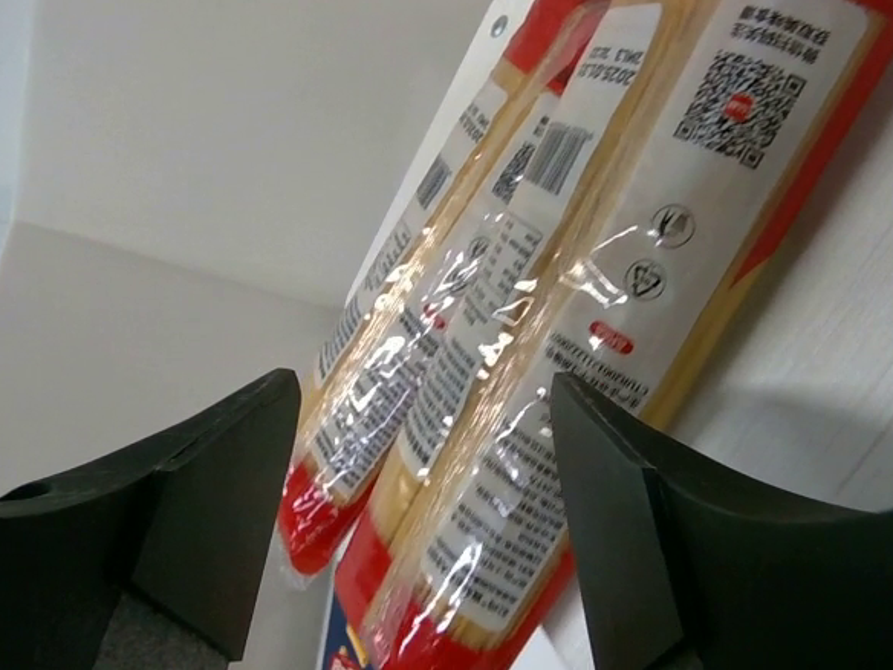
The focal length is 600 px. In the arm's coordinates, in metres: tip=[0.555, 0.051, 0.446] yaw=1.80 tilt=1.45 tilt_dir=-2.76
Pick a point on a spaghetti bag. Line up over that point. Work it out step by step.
Spaghetti bag: at (802, 34)
Where the gripper would land: (534, 414)
Offset right in the picture ≈ 0.094 m
Offset up in the picture ≈ 0.066 m
Picture right, in the arm's axes = (cos(yaw), sin(yaw)) = (cos(1.80), sin(1.80)) = (-0.227, 0.974)
Picture up, in the arm's axes = (-sin(yaw), cos(yaw)) = (-0.974, -0.227)
Move = offset right · picture right + offset up · picture up = 0.094 · (-0.227, 0.974) + 0.066 · (-0.974, -0.227) = (-0.086, 0.077) m
Target = tip + move = (0.555, 0.051) + (-0.086, 0.077) = (0.469, 0.128) m
Distance to move = √((-0.086)² + 0.077²) = 0.115 m
Lined up before the move (within 0.02 m)? 0.115 ≥ 0.02, so no
